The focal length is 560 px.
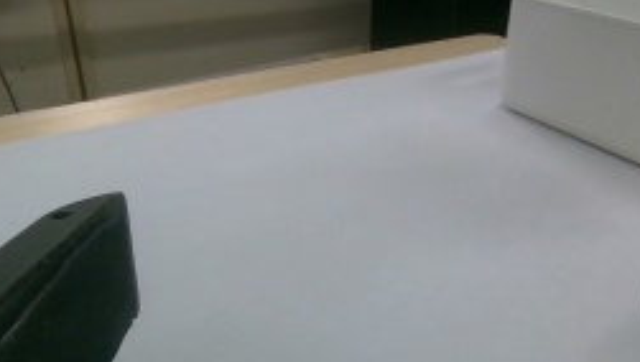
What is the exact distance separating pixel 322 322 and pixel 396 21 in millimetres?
1325

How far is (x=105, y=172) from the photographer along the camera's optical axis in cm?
34.1

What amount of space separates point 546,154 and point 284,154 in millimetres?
184

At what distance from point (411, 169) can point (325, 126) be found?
0.082m

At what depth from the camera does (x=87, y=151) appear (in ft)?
1.187

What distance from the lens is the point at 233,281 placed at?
263 mm

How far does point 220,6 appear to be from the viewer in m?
1.596

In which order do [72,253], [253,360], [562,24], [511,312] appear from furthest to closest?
1. [562,24]
2. [511,312]
3. [253,360]
4. [72,253]

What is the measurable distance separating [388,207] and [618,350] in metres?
0.137

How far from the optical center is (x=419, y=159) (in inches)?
14.71

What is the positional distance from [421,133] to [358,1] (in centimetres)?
158.5

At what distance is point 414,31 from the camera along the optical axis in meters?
1.491

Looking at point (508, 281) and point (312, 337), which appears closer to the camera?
point (312, 337)

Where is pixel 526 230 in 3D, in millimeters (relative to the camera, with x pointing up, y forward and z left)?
(-28, 307, -116)

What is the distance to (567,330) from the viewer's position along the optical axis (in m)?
0.243

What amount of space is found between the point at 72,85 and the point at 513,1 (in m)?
1.305

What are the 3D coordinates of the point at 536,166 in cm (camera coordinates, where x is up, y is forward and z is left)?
(1.0, 36.9, -14.7)

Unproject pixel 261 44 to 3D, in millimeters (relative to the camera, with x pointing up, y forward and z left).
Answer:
(426, 1735, 182)

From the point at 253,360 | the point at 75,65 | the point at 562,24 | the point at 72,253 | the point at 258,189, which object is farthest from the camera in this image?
the point at 75,65

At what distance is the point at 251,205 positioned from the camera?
0.318m

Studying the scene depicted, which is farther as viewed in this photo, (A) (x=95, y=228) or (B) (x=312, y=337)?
(B) (x=312, y=337)

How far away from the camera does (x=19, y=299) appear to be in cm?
6.5

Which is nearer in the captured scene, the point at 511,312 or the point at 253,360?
the point at 253,360
